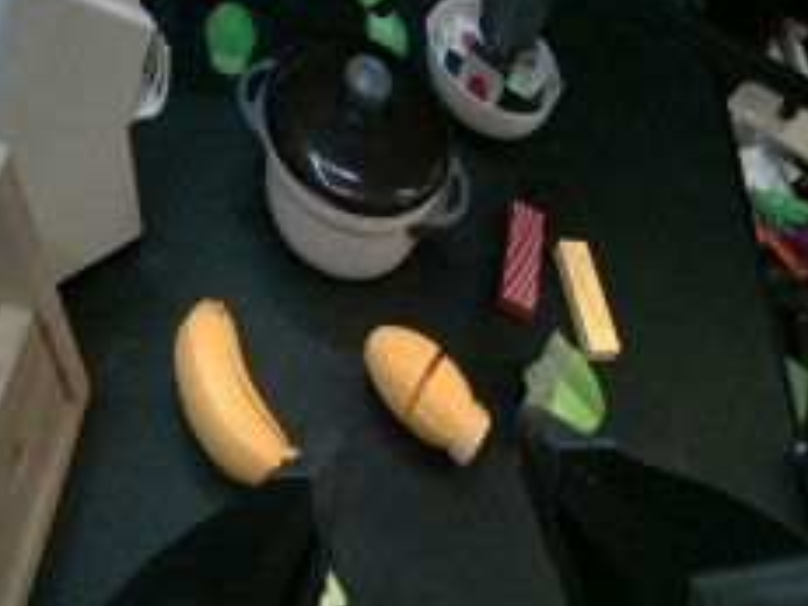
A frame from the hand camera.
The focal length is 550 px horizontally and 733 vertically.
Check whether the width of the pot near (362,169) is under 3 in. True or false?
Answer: false
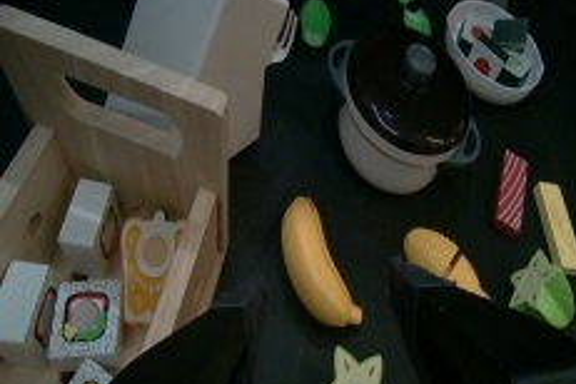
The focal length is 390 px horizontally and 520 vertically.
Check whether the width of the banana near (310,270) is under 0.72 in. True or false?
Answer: false
